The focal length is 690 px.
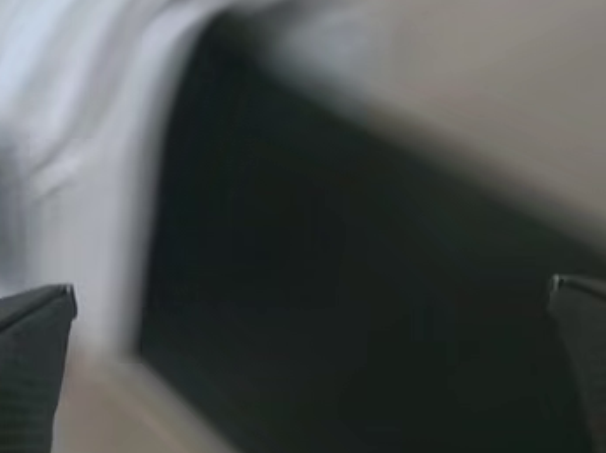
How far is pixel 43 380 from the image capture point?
0.08m

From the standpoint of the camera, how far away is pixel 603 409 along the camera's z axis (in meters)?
0.08

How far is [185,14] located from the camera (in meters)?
0.14

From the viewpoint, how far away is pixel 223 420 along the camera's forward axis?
13.2 centimetres

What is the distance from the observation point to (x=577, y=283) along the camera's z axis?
0.311 feet

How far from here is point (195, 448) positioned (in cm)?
14.8

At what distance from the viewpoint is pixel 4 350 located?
73mm
